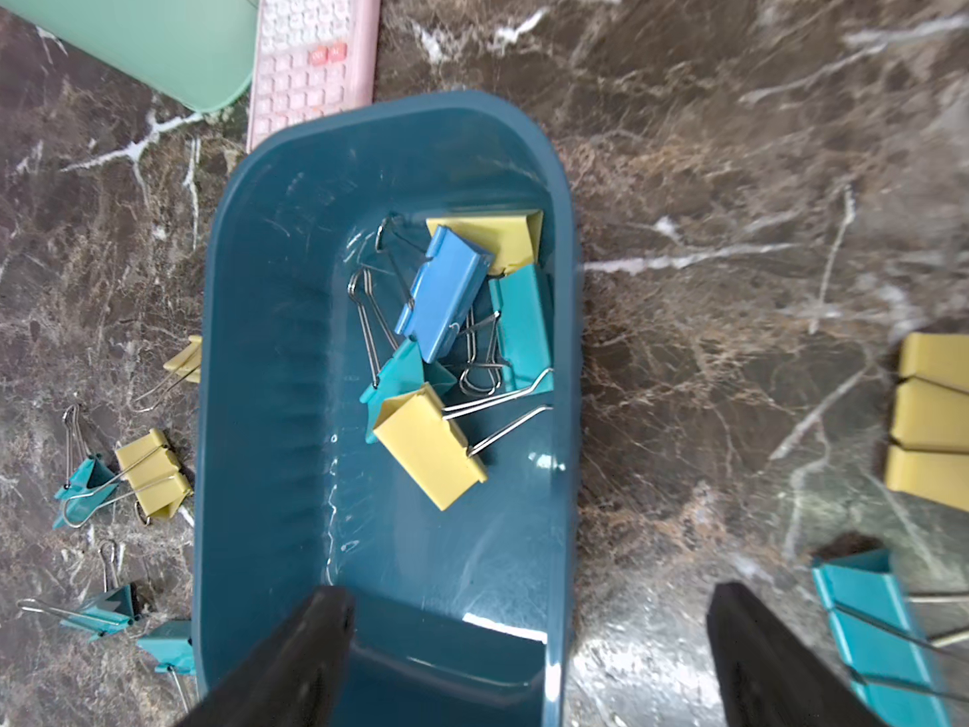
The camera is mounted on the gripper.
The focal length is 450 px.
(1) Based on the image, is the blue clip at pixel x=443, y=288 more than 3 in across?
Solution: No.
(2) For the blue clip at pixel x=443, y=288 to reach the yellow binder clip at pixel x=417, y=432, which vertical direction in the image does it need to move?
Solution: Down.
